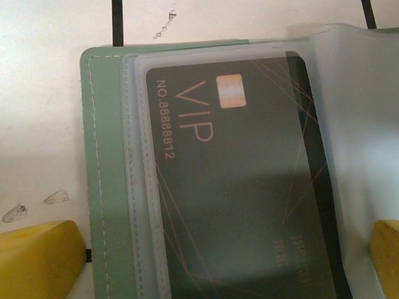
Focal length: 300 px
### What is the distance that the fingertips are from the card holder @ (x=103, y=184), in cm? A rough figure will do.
4

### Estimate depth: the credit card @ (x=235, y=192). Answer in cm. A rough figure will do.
9

